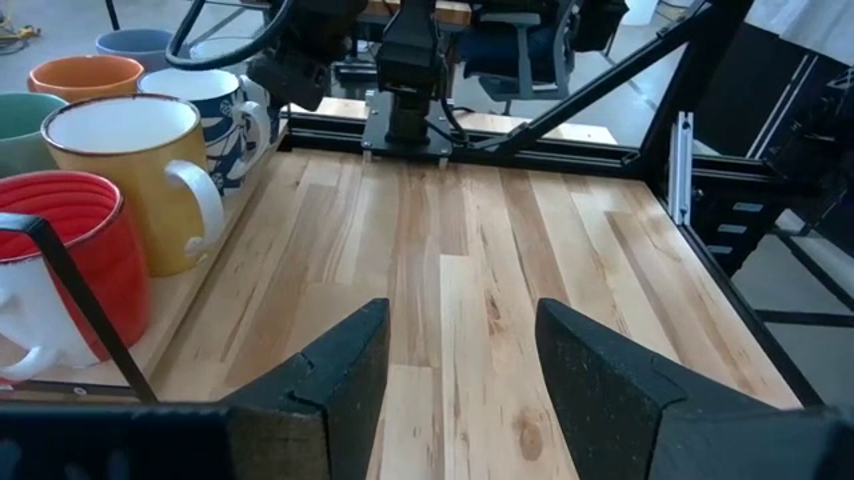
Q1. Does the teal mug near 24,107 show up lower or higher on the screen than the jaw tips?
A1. higher

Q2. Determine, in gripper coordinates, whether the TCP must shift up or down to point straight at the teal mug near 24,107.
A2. up

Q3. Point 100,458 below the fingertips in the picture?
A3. yes

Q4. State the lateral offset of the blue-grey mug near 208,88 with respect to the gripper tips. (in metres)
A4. 0.207 m to the left

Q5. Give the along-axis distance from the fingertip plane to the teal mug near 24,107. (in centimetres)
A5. about 27.2 cm

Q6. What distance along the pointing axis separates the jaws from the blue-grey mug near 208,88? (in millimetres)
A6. about 305 mm

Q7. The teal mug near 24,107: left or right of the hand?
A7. left

